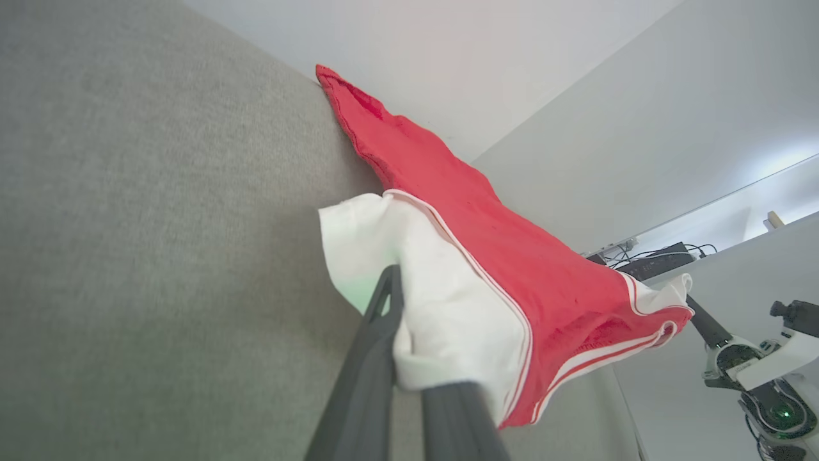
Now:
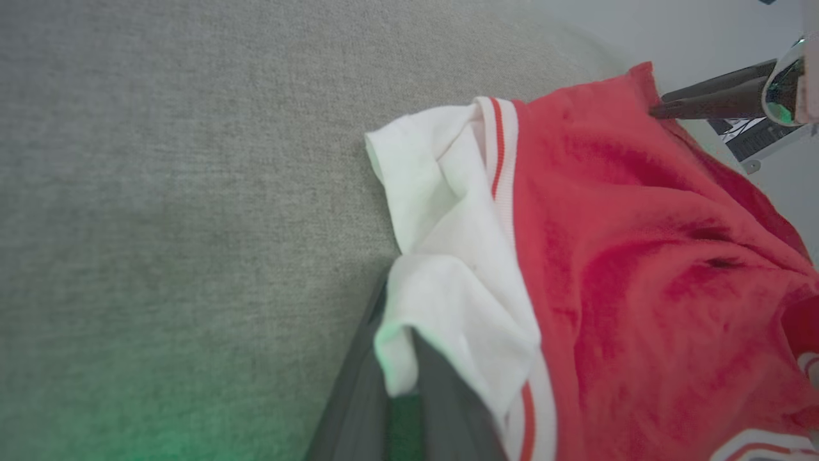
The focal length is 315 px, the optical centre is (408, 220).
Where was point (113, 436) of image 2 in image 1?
out of view
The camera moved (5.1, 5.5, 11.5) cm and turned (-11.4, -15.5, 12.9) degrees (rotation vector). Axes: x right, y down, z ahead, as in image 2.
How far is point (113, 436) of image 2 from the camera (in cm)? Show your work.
Match in image 1: out of view, so can't triangulate
Depth ≈ 5.6 cm
